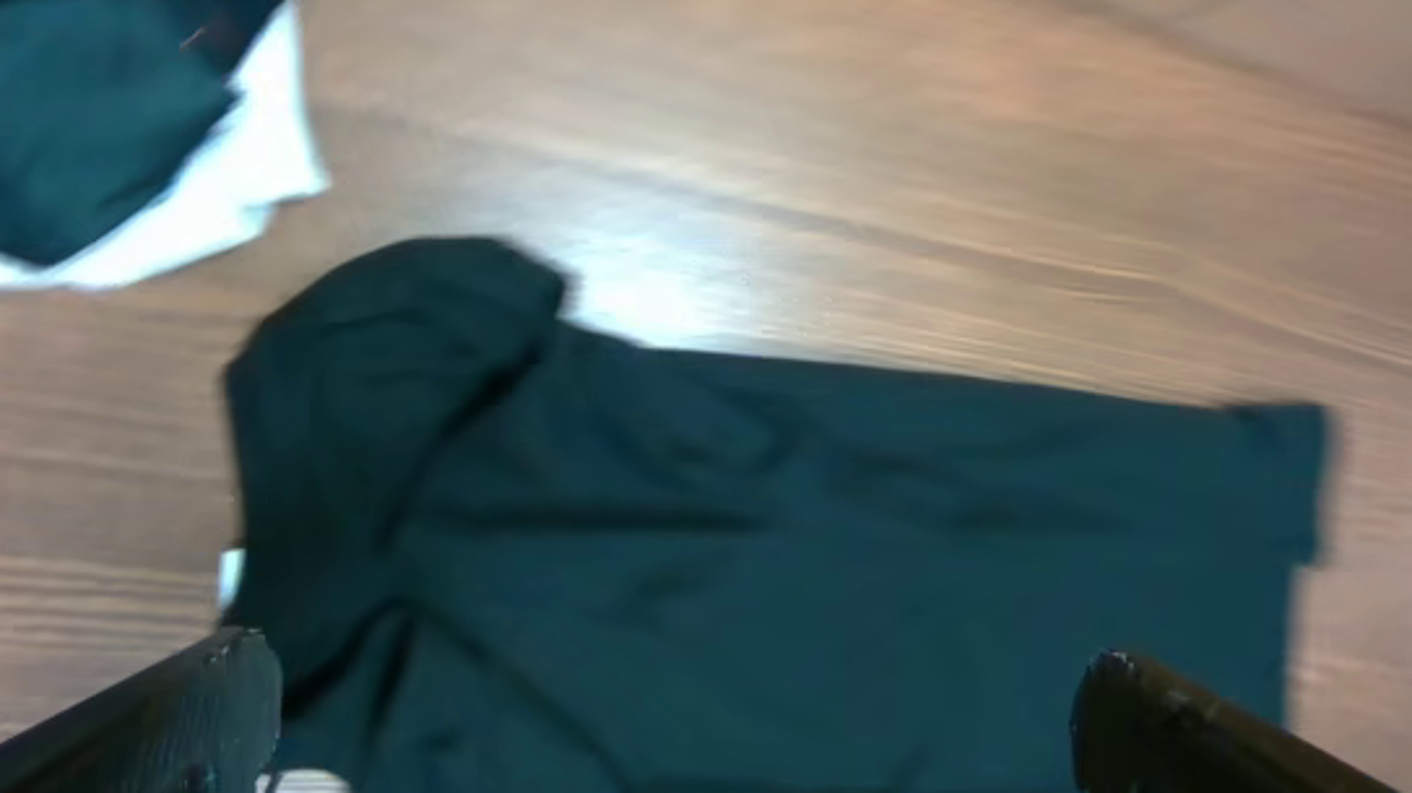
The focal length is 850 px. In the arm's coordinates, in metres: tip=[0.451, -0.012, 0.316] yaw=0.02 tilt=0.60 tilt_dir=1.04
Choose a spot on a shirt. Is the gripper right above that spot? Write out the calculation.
Shirt: pixel (760, 583)
Where the gripper would land: (450, 478)
Offset right in the picture ≈ 0.157 m
Offset up in the picture ≈ -0.056 m
Picture right, in the arm's axes = (cos(yaw), sin(yaw)) = (cos(0.02), sin(0.02)) = (1.000, 0.020)
Picture up, in the arm's axes = (-sin(yaw), cos(yaw)) = (-0.020, 1.000)
Move = offset right × picture right + offset up × picture up = 0.157 × (1.000, 0.020) + (-0.056) × (-0.020, 1.000) = (0.158, -0.053) m
Target = tip + move = (0.451, -0.012) + (0.158, -0.053) = (0.609, -0.065) m
Distance to move = √(0.158² + (-0.053)²) = 0.167 m
Lined up (within 0.02 m)? 0.167 ≥ 0.02, so no
